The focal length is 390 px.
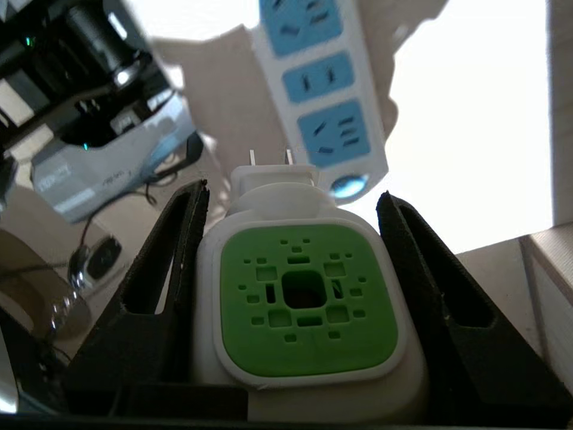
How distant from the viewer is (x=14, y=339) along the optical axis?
284 millimetres

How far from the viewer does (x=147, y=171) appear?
80.9 centimetres

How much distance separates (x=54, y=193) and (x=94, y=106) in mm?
214

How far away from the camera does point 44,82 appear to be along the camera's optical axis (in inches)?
26.72

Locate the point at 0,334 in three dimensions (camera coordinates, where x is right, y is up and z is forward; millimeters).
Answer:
(-215, -90, 273)

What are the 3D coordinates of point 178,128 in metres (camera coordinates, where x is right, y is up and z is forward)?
(-0.211, 0.169, 0.740)

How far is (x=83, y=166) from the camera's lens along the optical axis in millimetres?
793

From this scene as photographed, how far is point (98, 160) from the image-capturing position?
2.583 ft

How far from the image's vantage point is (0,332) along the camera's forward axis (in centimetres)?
27.4

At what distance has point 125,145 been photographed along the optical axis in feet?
2.527

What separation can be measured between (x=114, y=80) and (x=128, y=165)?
6.82 inches

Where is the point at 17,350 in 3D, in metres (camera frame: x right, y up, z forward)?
(-0.208, -0.105, 0.281)

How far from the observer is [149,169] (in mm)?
805

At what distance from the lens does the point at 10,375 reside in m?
0.263
